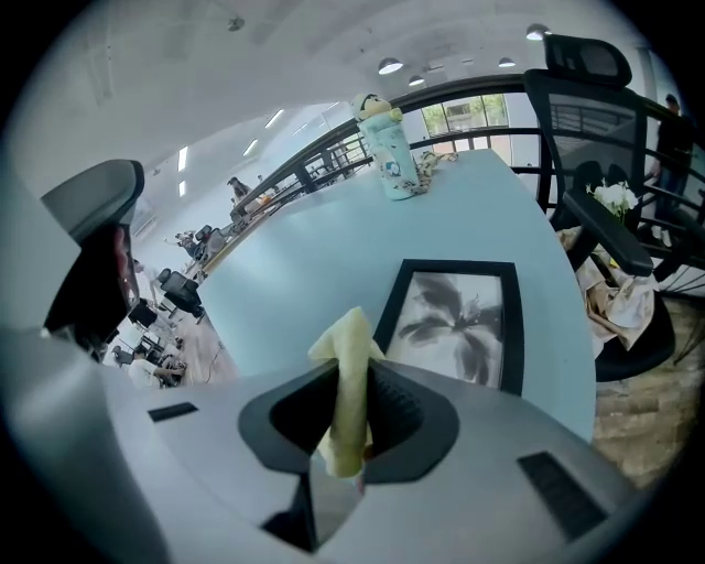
How much distance separates the camera from the folded yellow cloth at x=346, y=386? around 86 mm
Looking from the camera, how much further away is pixel x=373, y=296 than pixel x=345, y=333? around 77 mm
Can you tell if pixel x=396, y=324 is more than 60 mm away from the camera? Yes or no? yes
Taking depth into account, what's the distance between the folded yellow cloth at x=346, y=386 and pixel x=373, y=296? around 106 mm
Any idea how far pixel x=278, y=290 is from pixel x=345, y=333? around 216 mm
Relative to the camera, is pixel x=278, y=290 farther off than pixel x=313, y=199? Yes or no? no
Which of the two, pixel x=343, y=370 or pixel x=294, y=390, is further from the camera? pixel x=343, y=370
Distance between pixel x=343, y=370 and pixel x=313, y=199 please around 770 mm
